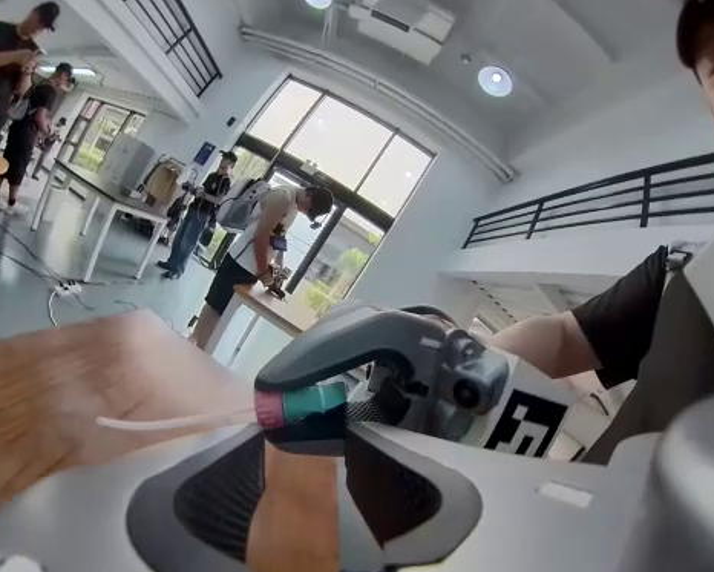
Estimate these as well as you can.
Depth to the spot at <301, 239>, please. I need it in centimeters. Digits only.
409.2
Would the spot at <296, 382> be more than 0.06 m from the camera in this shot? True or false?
True.
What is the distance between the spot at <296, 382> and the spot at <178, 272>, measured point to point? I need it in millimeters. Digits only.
3386
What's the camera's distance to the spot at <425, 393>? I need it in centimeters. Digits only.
14.2
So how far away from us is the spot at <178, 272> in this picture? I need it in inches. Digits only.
100.5
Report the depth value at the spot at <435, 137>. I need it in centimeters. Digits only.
399.3
